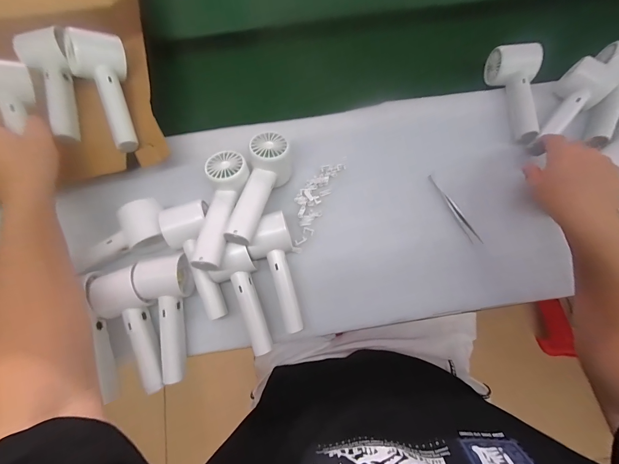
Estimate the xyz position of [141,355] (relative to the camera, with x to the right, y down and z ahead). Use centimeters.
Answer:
(-20.9, 15.4, 35.5)

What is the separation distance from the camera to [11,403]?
22.9cm

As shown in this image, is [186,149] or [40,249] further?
[186,149]

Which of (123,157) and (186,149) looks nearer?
(123,157)

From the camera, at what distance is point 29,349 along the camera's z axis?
0.259 metres

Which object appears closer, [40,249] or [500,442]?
[500,442]

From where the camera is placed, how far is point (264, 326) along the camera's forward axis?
37.4 cm

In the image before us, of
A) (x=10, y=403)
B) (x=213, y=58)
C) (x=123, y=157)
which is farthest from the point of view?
(x=213, y=58)

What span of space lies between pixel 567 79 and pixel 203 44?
612mm

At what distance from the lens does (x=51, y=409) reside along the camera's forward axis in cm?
24.7

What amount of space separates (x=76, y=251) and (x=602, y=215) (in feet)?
2.060

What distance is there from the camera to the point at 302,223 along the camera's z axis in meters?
0.418

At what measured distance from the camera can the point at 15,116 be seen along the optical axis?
35.1 cm

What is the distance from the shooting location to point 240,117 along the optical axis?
58.7 centimetres

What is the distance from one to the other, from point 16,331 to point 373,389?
0.538 meters

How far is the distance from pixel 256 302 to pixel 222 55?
477mm

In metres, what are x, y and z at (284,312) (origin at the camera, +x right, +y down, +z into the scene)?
(-0.033, 0.104, 0.370)

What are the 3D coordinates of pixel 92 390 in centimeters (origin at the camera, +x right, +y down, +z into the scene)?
(-22.0, 16.1, 28.9)

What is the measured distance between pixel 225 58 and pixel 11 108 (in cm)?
34.0

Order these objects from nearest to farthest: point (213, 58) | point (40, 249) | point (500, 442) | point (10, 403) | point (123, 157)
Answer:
point (10, 403), point (500, 442), point (40, 249), point (123, 157), point (213, 58)

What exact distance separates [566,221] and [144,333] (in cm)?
52.9

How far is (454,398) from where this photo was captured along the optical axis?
0.472m

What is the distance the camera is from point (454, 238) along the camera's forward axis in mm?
428
